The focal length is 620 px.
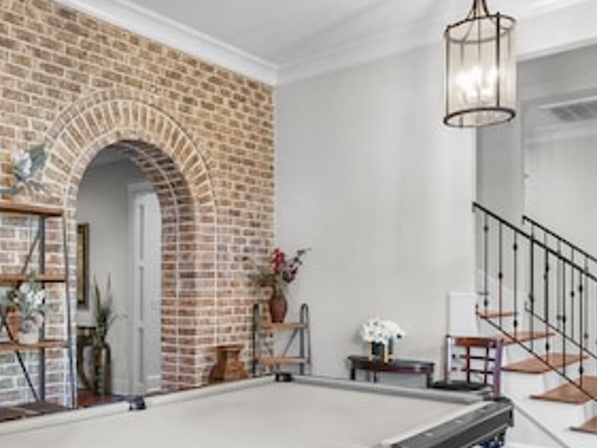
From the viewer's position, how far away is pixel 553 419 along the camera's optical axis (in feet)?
13.6

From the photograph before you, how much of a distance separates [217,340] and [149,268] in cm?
214

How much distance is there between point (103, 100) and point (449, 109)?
215 centimetres

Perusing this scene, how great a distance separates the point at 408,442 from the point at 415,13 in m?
3.41

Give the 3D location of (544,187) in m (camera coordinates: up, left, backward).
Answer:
(0.32, -2.36, -6.70)

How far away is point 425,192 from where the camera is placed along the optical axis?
15.6 ft

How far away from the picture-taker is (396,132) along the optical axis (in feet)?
16.1

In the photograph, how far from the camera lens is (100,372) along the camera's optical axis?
640 centimetres

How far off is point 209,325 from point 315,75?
2.24 metres

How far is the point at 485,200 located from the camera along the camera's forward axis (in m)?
5.86

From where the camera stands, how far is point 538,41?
4445 mm

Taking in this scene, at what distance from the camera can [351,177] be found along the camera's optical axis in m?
5.09

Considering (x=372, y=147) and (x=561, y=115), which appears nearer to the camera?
(x=372, y=147)

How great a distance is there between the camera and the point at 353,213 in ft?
16.6

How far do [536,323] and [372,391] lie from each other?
3.65 meters

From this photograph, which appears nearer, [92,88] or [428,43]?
[92,88]

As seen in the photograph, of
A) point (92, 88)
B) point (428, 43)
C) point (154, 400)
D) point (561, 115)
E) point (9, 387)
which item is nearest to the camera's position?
point (154, 400)

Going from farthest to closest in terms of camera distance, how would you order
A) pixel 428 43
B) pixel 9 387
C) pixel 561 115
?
1. pixel 561 115
2. pixel 428 43
3. pixel 9 387

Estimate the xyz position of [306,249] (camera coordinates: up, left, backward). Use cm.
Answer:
(-23, -4, -528)

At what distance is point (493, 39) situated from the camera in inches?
137

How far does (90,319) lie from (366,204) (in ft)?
12.2

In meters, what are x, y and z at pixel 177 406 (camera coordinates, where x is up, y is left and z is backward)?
(-0.73, 0.49, -2.39)

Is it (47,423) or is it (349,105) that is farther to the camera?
(349,105)
